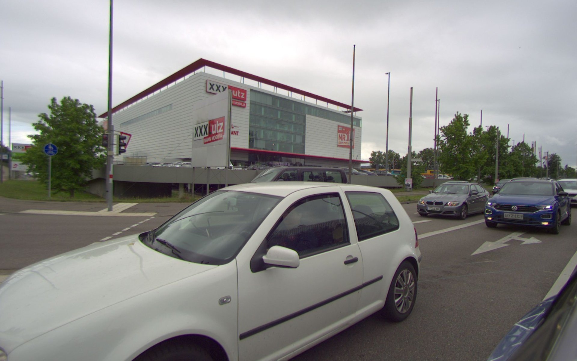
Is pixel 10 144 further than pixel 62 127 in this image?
Yes

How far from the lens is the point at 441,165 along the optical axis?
43510 millimetres

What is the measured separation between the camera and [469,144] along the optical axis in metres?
40.2

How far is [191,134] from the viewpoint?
20.5 meters

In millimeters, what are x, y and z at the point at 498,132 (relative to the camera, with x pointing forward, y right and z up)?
(51346, 36785, 7437)

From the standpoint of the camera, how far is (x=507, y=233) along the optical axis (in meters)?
8.39

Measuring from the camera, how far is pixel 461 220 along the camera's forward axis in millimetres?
11120

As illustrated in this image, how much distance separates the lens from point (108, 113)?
14.5m

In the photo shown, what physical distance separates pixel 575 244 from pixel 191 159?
19105 millimetres

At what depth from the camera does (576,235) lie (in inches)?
320

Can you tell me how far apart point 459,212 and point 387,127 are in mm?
28272

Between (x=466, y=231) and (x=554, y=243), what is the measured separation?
1.92 meters

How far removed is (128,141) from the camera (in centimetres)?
1342

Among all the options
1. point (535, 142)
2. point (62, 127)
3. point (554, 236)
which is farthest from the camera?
point (535, 142)

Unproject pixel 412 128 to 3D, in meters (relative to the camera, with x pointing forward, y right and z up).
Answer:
(28.64, 12.27, 4.52)

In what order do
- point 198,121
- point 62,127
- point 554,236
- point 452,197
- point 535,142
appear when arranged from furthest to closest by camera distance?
point 535,142, point 62,127, point 198,121, point 452,197, point 554,236

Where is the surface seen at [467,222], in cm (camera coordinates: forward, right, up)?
(1062, 649, -155)

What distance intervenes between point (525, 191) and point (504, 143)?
4926cm

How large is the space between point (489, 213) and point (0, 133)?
46.2 metres

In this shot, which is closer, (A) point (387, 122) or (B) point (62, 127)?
(B) point (62, 127)

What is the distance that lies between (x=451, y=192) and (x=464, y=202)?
819mm

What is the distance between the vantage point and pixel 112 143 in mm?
12524

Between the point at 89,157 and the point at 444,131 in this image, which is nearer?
the point at 89,157
